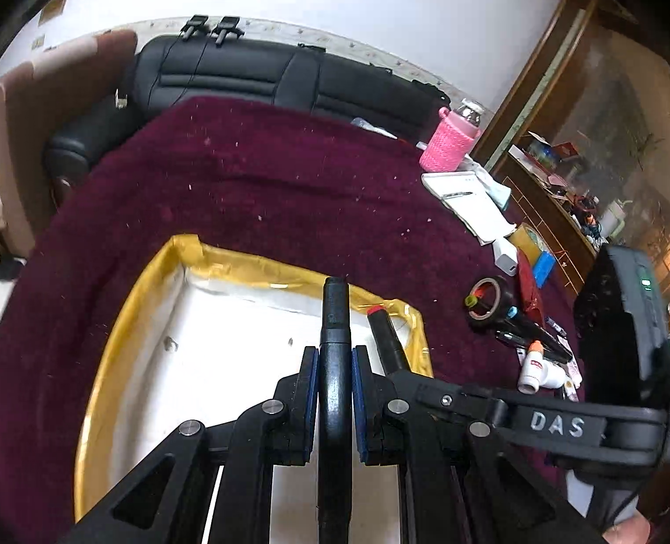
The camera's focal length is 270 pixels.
Question: In this picture, how far from the camera is the maroon table at (287, 174)?
[1] 93 mm
[2] 51 mm
[3] 312 mm
[4] 170 mm
Answer: 3

Question: What's the range from the camera to the spot at (469, 173)?
[1] 512 mm
[2] 874 mm
Answer: 1

Question: How far is the maroon table at (287, 174) located from the spot at (469, 173)?
[1] 416 mm
[2] 186 mm
[3] 622 mm
[4] 278 mm
Answer: 1

Question: In this picture, how far from the camera is the spot at (356, 100)?
[1] 2078 mm
[2] 3746 mm
[3] 1152 mm
[4] 639 mm
Answer: 3

Question: which of the spot at (249, 103) and the spot at (219, 435) does the camera see from farther away
[1] the spot at (219, 435)
[2] the spot at (249, 103)
Answer: 2

Question: Report the point-to-point distance between the spot at (139, 173) and the spot at (249, 103).
[1] 330 mm
[2] 207 mm
Answer: 1

